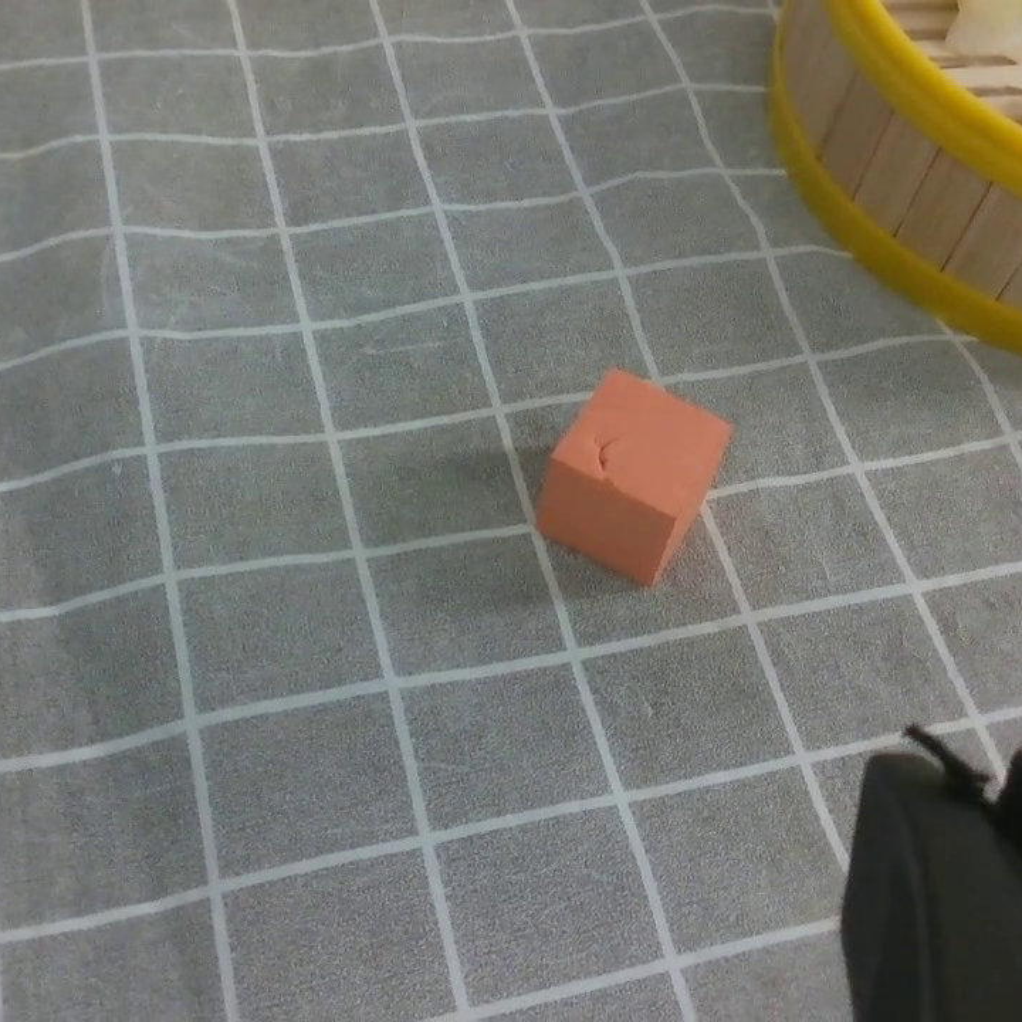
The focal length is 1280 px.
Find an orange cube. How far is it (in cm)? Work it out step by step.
Location: (635, 459)
Edges: (588, 557), (669, 394)
Span in the image = sqrt((669 - 588)**2 + (557 - 394)**2) = 182 px
Actual span ~ 4.7 cm
Distance from the camera = focal length * actual span / span in the image = 1280 * 4.7 / 182 = 33.1 cm
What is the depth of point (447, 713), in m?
0.31
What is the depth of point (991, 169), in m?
0.35
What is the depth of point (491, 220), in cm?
40.4
